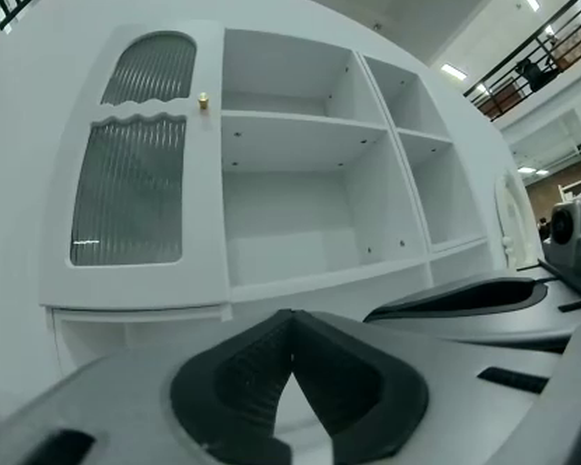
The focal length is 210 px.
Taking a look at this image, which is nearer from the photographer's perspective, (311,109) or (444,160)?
(444,160)

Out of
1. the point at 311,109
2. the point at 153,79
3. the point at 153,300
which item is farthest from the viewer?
the point at 311,109

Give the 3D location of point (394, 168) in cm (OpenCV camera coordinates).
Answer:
(24.6, -14.7, 45.5)

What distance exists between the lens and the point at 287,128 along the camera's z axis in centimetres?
40.8

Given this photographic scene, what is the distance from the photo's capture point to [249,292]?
12.06 inches

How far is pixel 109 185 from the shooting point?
0.26m

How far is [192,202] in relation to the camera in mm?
288

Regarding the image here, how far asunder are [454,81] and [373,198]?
5414 mm

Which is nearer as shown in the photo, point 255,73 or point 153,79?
point 153,79

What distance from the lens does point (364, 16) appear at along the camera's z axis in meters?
2.65

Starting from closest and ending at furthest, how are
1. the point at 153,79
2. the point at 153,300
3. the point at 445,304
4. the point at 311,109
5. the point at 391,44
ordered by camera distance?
the point at 445,304 → the point at 153,300 → the point at 153,79 → the point at 311,109 → the point at 391,44

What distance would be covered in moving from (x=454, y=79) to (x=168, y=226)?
5.81 m

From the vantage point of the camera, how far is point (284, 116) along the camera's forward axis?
0.38m

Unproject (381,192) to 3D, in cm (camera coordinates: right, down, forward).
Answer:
(23.3, -9.9, 50.8)

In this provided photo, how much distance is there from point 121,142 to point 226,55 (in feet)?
1.38

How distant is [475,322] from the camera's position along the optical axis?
67 millimetres

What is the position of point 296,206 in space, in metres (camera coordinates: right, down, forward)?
(0.016, -0.074, 0.603)

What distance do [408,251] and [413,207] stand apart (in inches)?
3.97

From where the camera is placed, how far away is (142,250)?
0.26 m

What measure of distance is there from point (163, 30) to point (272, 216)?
56.4 centimetres

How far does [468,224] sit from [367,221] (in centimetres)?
32.3

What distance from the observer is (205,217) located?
29.0cm

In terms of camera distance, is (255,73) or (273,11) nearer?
(255,73)
